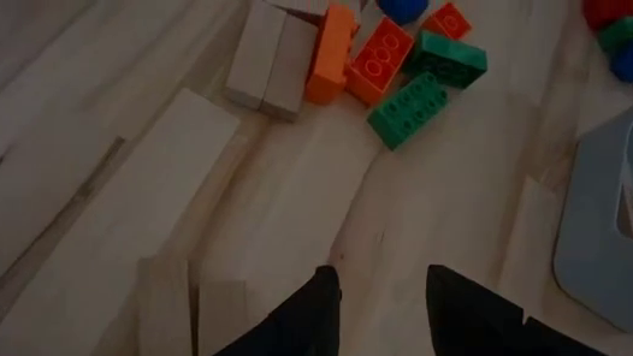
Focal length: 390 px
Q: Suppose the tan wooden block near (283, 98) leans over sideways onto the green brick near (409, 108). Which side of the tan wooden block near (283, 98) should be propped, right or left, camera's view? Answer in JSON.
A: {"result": "right"}
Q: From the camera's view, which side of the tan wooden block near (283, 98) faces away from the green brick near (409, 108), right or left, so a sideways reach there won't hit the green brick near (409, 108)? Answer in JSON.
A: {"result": "left"}
